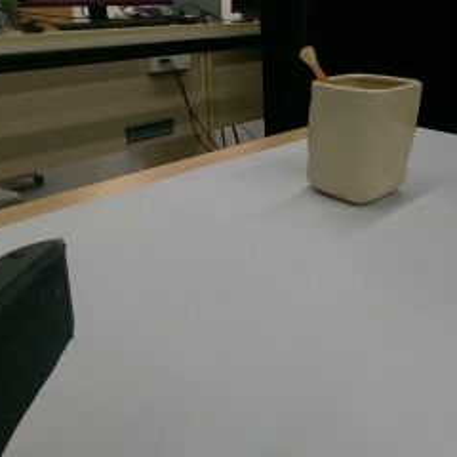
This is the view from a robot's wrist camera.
Suppose the cup gets flicked horizontally so it crosses the whole picture before leaving. Does it go left or right?
Answer:
left
Sweeping sideways from the photo's centre, which direction gets you to the cup before you hit the edge, right or left?
Answer:
right
